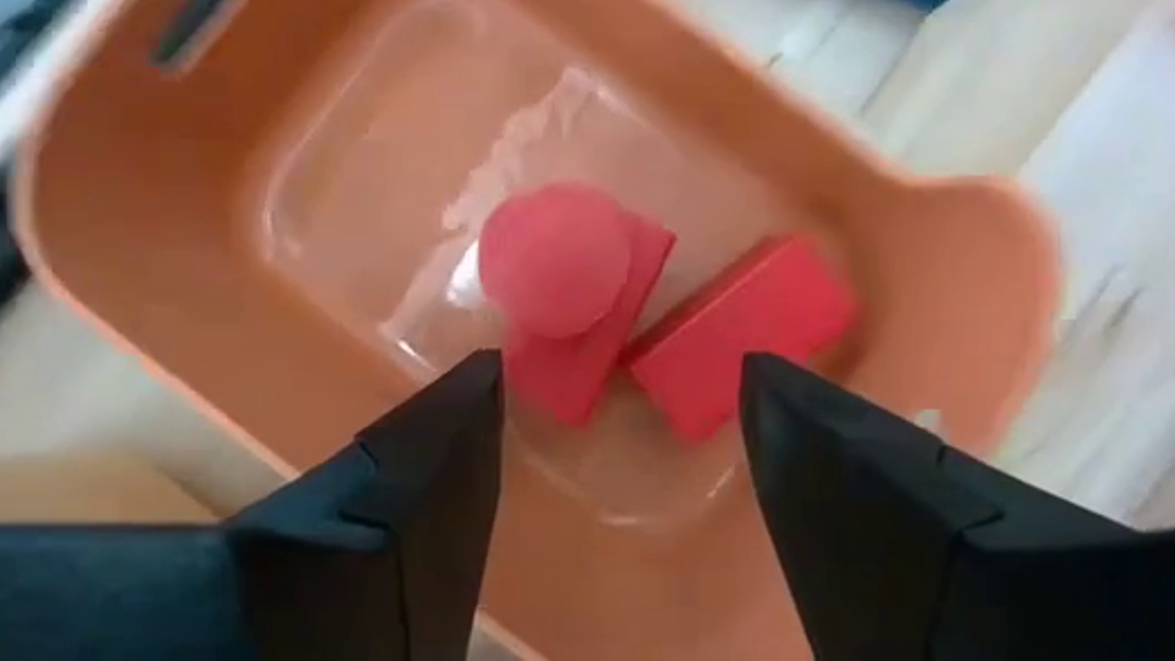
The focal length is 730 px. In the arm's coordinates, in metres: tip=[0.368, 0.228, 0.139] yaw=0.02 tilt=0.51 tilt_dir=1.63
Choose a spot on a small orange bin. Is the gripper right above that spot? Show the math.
Small orange bin: at (131, 279)
Spot straight below the gripper: (608, 384)
Offset right in the image ≈ -0.110 m
Offset up in the image ≈ 0.024 m
Image right, in the arm's axes = (cos(yaw), sin(yaw)) = (cos(0.02), sin(0.02)) = (1.000, 0.020)
Image up, in the arm's axes = (-sin(yaw), cos(yaw)) = (-0.020, 1.000)
Move = offset right × image right + offset up × image up = -0.110 × (1.000, 0.020) + 0.024 × (-0.020, 1.000) = (-0.110, 0.022) m
Goal = tip + move = (0.368, 0.228) + (-0.110, 0.022) = (0.258, 0.250) m
Length of the move = √((-0.110)² + 0.022²) = 0.112 m
Lined up (within 0.02 m)? 0.112 ≥ 0.02, so no
